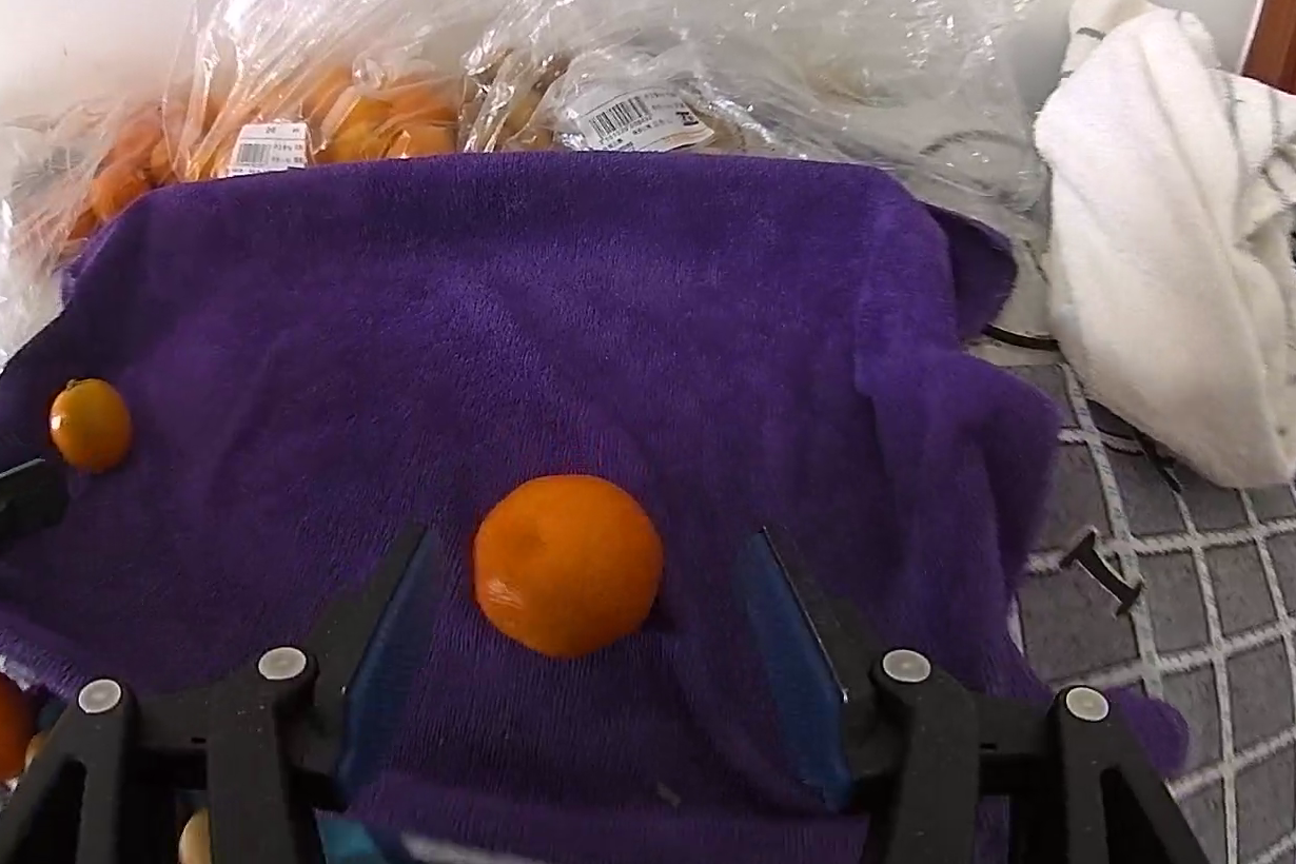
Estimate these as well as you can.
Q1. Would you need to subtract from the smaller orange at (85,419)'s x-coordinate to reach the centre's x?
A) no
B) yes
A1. A

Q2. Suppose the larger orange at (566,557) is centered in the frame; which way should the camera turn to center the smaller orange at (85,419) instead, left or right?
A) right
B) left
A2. B

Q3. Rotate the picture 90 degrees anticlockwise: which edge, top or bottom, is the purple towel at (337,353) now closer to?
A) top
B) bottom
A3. B

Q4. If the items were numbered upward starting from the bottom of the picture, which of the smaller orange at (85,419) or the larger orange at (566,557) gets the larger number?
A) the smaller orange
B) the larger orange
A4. A

